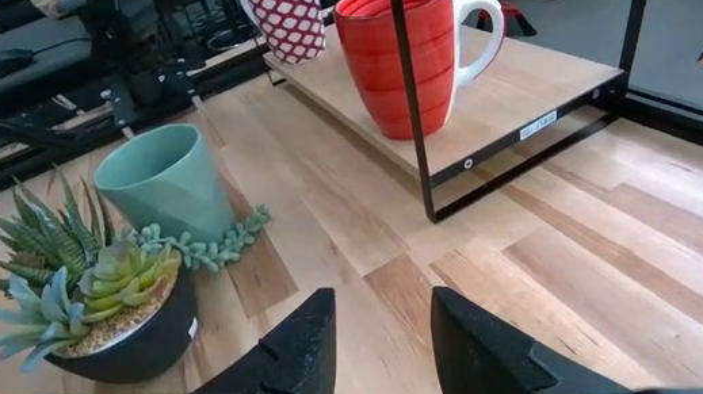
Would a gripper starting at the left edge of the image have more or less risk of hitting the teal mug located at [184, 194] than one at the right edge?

more

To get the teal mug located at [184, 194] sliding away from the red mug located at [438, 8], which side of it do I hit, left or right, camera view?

right

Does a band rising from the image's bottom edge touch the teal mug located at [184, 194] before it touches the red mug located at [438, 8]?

yes

